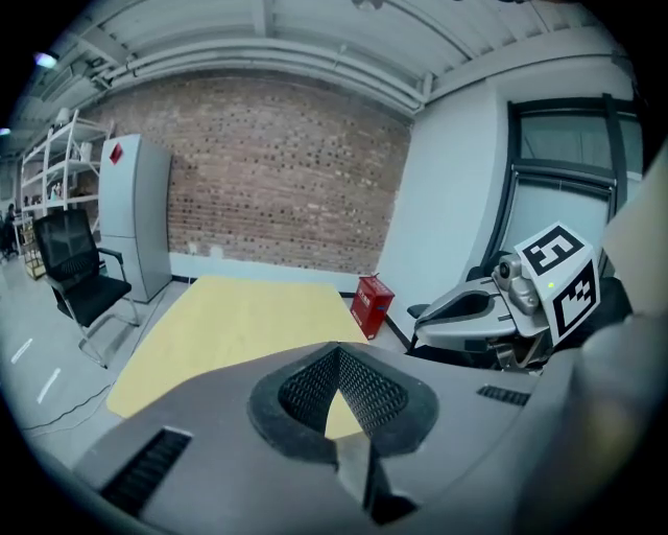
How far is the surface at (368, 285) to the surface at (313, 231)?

approximately 0.85 m

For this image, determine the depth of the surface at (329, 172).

approximately 1.52 m

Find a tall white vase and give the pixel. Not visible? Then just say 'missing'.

missing

